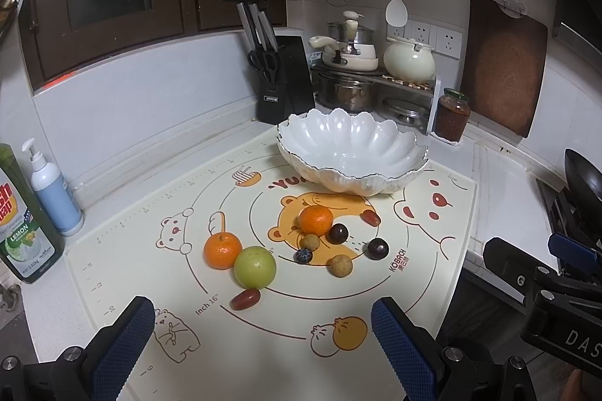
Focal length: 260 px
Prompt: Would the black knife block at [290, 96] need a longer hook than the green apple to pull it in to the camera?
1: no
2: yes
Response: 2

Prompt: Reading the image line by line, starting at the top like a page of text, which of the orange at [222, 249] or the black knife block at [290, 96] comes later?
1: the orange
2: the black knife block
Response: 1

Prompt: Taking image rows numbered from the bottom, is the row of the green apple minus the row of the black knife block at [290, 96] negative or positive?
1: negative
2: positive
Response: 1

